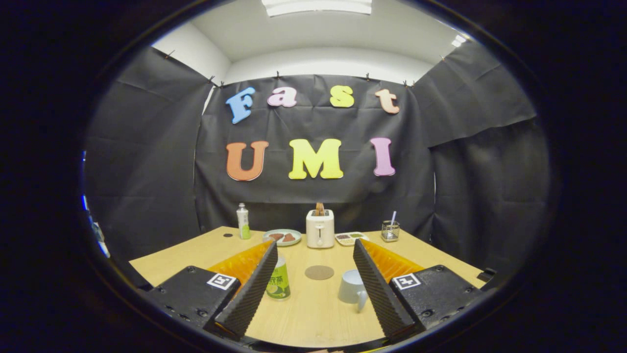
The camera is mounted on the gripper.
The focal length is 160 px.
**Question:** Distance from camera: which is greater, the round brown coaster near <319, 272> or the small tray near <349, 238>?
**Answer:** The small tray.

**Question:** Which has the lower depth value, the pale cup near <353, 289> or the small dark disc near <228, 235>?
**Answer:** The pale cup.

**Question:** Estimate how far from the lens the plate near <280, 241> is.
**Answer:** Approx. 0.651 m.

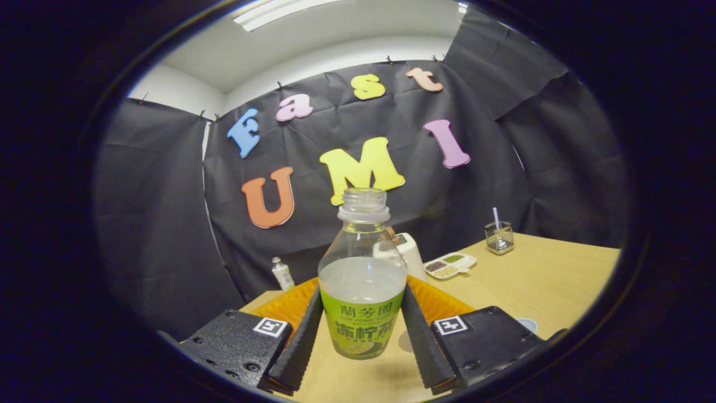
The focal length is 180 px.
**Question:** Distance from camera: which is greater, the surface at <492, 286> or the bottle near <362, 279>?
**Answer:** The surface at <492, 286>.

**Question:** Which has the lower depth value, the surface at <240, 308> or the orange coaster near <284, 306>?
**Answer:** The orange coaster near <284, 306>.

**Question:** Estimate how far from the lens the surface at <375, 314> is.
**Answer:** Approx. 0.089 m.

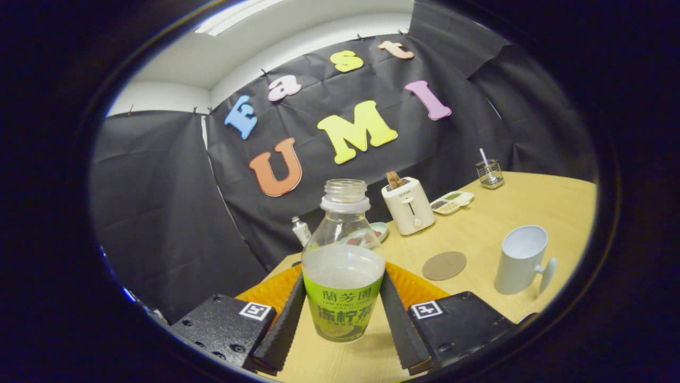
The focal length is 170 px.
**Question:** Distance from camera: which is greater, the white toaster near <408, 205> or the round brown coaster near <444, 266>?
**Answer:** The white toaster.

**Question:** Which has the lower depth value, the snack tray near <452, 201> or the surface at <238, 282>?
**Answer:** The snack tray near <452, 201>.

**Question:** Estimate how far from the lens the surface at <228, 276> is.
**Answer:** Approx. 0.615 m.

